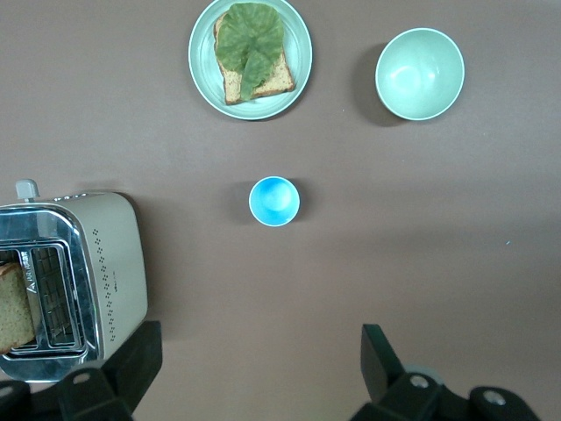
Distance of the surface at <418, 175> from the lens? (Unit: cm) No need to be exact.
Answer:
about 59cm
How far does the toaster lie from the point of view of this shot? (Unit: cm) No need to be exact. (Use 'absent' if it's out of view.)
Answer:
about 44cm
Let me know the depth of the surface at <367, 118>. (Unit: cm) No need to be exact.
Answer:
about 58cm
